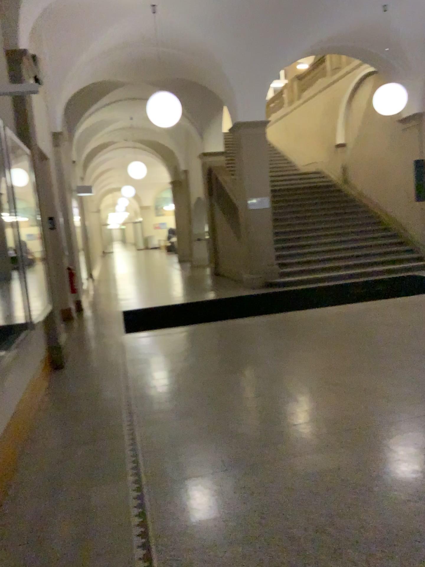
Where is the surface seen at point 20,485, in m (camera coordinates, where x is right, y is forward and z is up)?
(-1.08, 2.67, -1.17)

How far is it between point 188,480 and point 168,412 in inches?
39.6

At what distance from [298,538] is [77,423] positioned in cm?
198

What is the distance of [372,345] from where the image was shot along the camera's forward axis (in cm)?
484

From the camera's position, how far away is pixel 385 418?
3135 millimetres

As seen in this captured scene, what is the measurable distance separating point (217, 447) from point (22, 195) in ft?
7.64

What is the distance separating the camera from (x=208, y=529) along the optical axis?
2154mm

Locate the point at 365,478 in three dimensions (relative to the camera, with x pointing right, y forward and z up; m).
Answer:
(0.80, 2.46, -1.04)

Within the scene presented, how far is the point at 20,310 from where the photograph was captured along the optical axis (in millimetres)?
3303

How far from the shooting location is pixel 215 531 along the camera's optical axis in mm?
2135

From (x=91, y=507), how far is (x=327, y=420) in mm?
1601

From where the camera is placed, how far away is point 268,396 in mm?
3725

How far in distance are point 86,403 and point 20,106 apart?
2983 mm

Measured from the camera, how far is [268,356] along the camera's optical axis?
4930 millimetres

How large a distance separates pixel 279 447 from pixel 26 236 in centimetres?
234

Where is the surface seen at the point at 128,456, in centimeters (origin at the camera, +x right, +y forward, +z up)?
(-51, 290, -110)

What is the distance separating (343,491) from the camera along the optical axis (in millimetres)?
2355

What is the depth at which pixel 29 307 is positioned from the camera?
11.8ft
